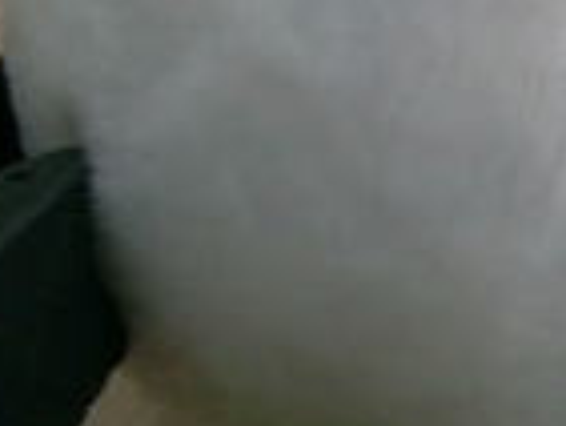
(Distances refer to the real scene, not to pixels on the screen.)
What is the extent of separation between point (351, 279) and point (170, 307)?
0.020 metres

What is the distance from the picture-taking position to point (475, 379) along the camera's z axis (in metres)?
0.067

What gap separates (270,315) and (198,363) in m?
0.012

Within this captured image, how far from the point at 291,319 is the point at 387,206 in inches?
0.53

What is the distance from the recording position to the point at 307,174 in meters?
0.067

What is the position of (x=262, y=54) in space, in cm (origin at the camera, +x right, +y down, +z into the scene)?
(-0.1, -1.2, 6.8)

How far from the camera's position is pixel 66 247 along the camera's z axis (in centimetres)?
8.0

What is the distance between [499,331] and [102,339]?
0.040 m

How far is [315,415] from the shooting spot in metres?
0.077

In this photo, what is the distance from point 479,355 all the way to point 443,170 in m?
0.015

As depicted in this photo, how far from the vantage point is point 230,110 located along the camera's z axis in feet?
0.229

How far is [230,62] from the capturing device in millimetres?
69

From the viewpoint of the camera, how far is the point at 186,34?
71 mm

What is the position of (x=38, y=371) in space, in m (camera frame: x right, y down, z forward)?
(-0.019, 0.013, 0.077)

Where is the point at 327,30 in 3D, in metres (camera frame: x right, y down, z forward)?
(0.003, -0.014, 0.065)

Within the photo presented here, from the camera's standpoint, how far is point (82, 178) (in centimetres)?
8.1

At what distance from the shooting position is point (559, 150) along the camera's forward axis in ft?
0.196
